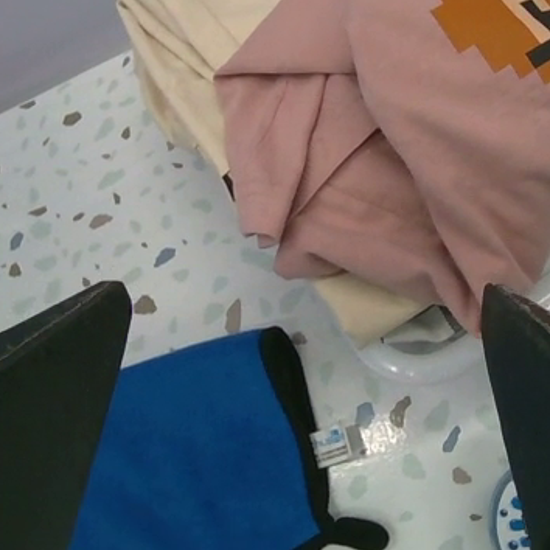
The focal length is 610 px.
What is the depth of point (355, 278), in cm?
27.6
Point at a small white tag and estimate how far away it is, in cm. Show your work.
Pixel: (337, 445)
Edge pixels: (315, 451), (359, 438)
Size in the image = sqrt((359 - 315)^2 + (451 - 438)^2) = 46 px
Real size: about 2.8 cm
Distance = focal length * real size / size in the image = 610 * 2.8 / 46 = 37.1 cm
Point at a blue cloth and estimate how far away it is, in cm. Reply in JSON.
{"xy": [196, 480], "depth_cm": 37.6}
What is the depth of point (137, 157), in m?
0.503
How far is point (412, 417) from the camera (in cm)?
36.3
